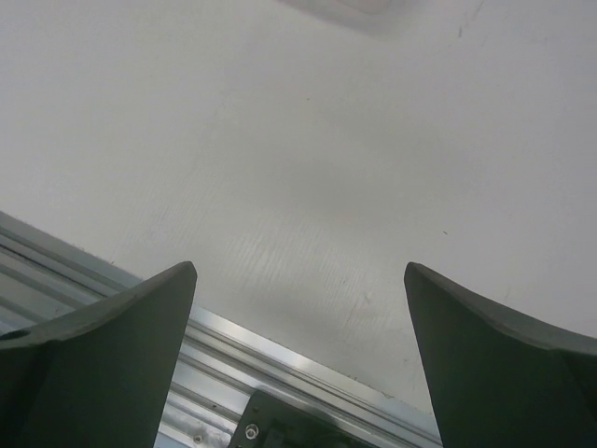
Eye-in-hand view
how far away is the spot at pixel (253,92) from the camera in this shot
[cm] 42.2 centimetres from the camera.
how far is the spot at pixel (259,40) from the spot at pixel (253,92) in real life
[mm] Straight line: 69 millimetres.
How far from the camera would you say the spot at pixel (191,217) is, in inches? Roughly 15.6 inches.
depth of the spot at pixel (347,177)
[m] The spot at pixel (347,177) sits about 0.405 metres away.
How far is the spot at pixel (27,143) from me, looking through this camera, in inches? Close to 16.0 inches.
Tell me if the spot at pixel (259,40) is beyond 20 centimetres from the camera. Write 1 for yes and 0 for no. 1
